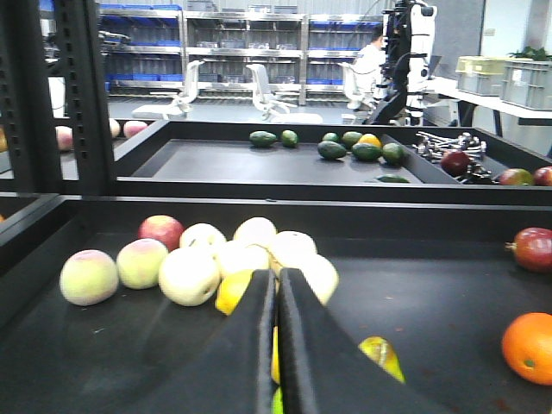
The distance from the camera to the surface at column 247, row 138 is 160 cm.
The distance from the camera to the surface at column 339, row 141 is 156 cm.
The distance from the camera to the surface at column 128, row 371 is 50 cm.
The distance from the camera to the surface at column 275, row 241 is 69 cm.
